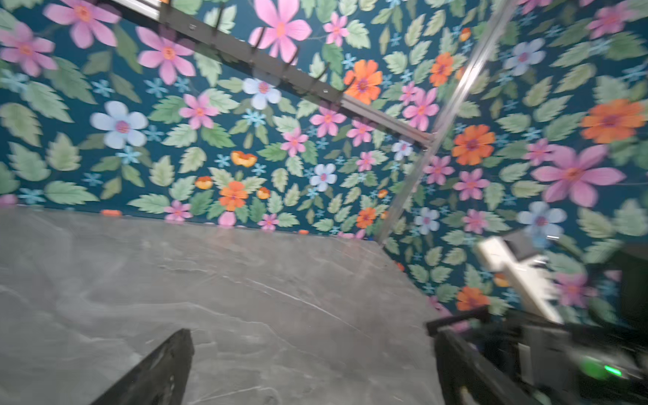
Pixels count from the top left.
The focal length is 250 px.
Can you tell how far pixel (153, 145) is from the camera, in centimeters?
About 52.6 cm.
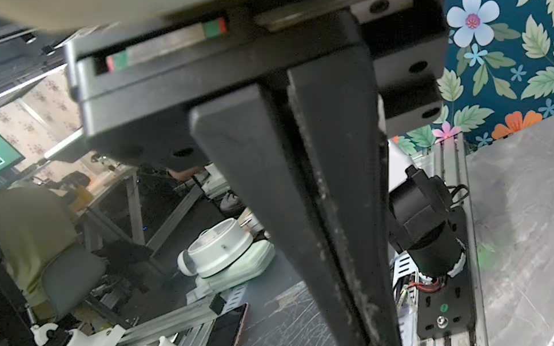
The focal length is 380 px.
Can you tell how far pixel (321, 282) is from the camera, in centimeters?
About 9.6 cm.
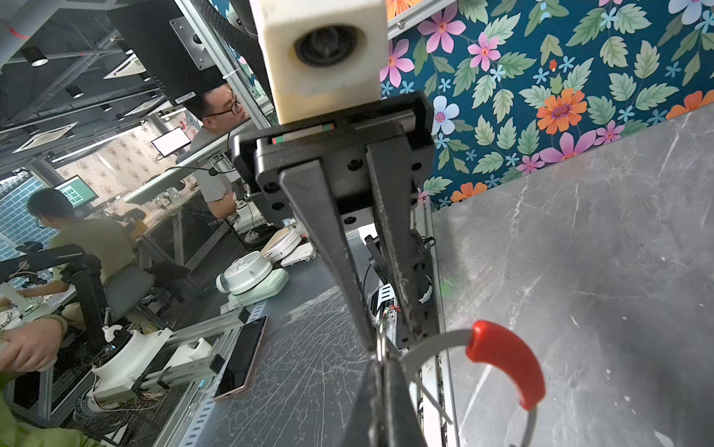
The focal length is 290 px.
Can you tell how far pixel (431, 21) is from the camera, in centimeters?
About 56.4 cm.
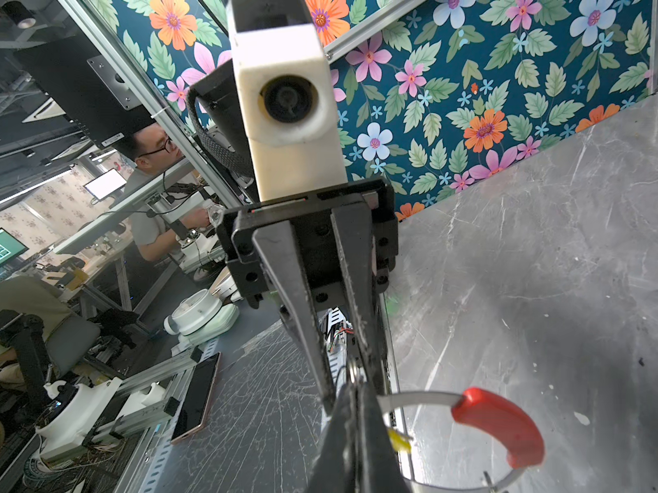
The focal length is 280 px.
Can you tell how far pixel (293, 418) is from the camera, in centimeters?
About 46.2 cm.
